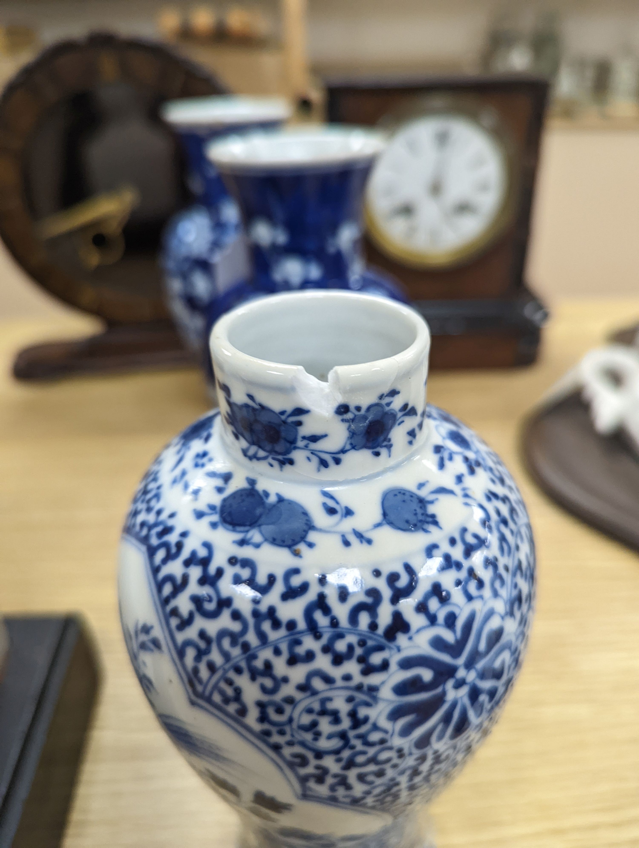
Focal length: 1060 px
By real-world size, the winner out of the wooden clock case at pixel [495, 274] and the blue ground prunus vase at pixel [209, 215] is the wooden clock case.
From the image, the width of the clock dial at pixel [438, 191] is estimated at twelve centimetres.
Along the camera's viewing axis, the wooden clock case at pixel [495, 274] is eighty-six centimetres out.
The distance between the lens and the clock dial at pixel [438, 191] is eighty-two centimetres.
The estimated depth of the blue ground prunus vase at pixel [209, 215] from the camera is seventy-seven centimetres.
